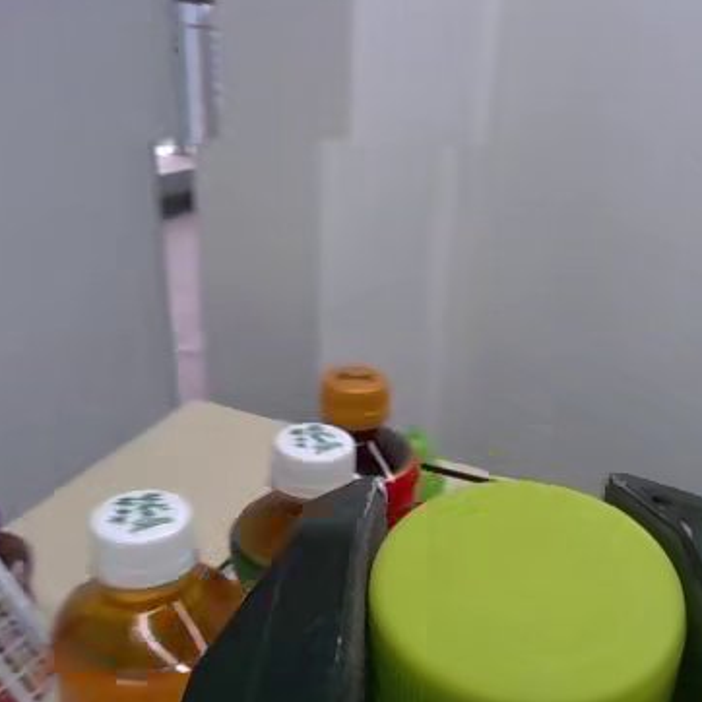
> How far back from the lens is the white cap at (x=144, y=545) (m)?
0.226 m
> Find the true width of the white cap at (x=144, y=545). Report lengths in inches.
1.2 in
